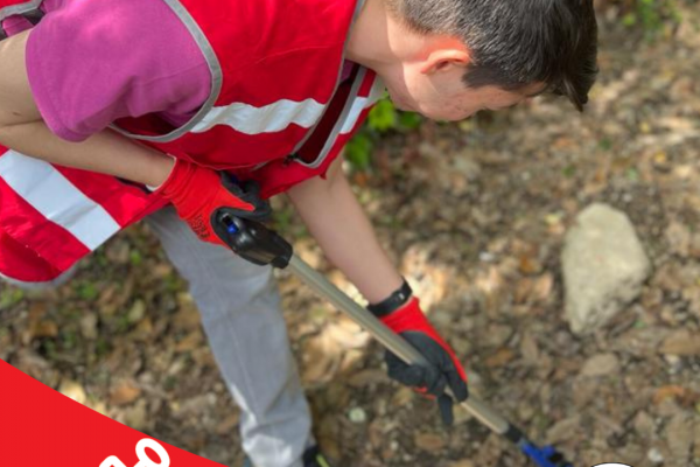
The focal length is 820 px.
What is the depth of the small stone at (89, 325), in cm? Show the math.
Edge pixels: (88, 311), (88, 339)
True span: about 10.7 cm
Apparent span = 339 - 311 = 28 px
Distance = focal length * true span / apparent span = 820 * 10.7 / 28 = 313.4 cm
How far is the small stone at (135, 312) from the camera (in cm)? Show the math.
Edge pixels: (142, 300), (130, 322)
True span: about 10.1 cm
Apparent span = sqrt((142 - 130)^2 + (322 - 300)^2) = 25 px
Distance = focal length * true span / apparent span = 820 * 10.1 / 25 = 331.3 cm
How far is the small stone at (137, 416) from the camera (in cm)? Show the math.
Edge pixels: (140, 398), (140, 430)
True span: about 11.7 cm
Apparent span = 430 - 398 = 32 px
Distance = focal length * true span / apparent span = 820 * 11.7 / 32 = 299.8 cm
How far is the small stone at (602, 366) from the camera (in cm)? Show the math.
Edge pixels: (581, 370), (618, 363)
True span: about 14.0 cm
Apparent span = sqrt((618 - 581)^2 + (370 - 363)^2) = 38 px
Distance = focal length * true span / apparent span = 820 * 14.0 / 38 = 302.1 cm
